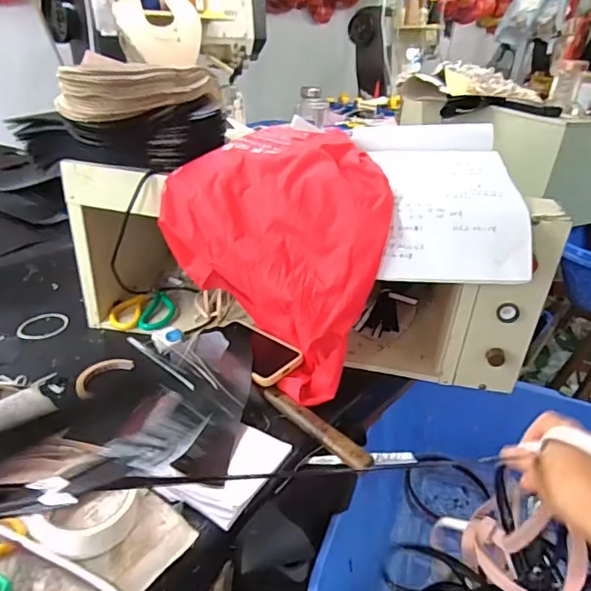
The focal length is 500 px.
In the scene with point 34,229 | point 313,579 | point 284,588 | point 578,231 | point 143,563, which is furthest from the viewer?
point 578,231

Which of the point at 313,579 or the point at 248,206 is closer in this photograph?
the point at 313,579

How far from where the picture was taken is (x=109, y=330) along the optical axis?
82.1cm

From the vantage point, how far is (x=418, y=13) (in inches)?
80.17

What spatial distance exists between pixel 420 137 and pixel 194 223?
377 millimetres

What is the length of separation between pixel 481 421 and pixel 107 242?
2.426 feet

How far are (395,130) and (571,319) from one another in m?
1.865

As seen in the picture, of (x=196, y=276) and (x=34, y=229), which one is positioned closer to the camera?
(x=196, y=276)

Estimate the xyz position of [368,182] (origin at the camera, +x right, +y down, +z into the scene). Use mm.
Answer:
(93, -143, 629)

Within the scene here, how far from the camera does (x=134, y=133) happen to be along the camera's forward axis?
2.164 feet

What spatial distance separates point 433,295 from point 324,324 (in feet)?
1.265

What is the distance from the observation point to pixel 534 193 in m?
1.277

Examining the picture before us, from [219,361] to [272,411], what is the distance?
0.367 ft

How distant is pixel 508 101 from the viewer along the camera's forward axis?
128.9 cm

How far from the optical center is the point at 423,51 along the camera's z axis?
2300 mm

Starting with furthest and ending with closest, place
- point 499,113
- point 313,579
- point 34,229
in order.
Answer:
point 499,113 → point 34,229 → point 313,579

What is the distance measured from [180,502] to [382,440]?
0.410 m

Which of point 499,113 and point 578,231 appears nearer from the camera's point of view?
point 499,113

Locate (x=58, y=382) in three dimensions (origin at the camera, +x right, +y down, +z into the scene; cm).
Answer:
(-32.7, 12.0, 68.4)

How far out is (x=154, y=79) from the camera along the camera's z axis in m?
0.651

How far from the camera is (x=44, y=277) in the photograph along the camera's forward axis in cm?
87.4

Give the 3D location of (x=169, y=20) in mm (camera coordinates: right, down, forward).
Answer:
(-288, -626, 1131)

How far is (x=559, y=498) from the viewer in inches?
14.62
